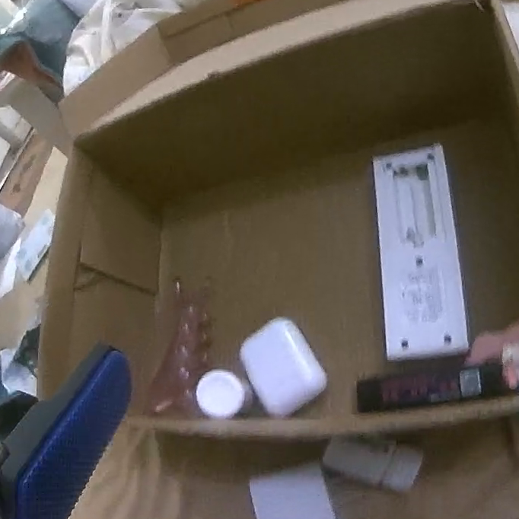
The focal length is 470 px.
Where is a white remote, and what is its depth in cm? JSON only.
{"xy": [419, 254], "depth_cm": 25.0}
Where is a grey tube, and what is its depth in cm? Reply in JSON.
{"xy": [372, 463], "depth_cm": 20.4}
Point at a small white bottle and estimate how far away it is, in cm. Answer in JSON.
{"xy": [220, 395], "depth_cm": 23.7}
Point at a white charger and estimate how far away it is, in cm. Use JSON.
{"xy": [292, 505], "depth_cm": 20.6}
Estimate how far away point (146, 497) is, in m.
0.26
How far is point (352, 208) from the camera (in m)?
0.30
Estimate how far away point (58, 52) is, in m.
0.51
